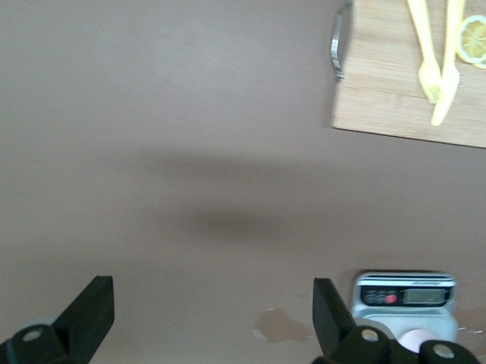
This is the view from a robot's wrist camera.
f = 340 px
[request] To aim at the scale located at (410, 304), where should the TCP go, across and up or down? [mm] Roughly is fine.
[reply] Right: 259 mm and down: 176 mm
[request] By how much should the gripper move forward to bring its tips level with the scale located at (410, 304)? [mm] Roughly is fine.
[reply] 304 mm
